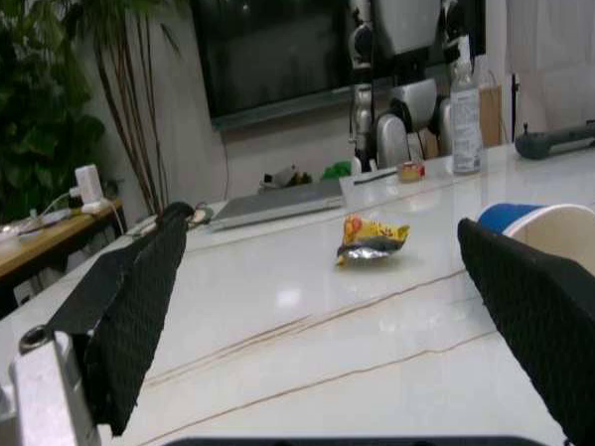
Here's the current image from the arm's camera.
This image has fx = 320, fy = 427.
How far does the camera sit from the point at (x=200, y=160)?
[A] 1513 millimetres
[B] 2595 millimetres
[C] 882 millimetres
B
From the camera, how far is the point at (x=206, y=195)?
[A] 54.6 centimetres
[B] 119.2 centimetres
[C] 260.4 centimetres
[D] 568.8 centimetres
C
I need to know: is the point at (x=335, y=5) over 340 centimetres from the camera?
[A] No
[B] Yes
A
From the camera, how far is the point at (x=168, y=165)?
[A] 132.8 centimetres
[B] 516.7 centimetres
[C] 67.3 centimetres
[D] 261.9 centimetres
D
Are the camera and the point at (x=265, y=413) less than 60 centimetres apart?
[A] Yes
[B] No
A
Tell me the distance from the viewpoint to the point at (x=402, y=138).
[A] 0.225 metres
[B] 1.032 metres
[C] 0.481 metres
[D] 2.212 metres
B
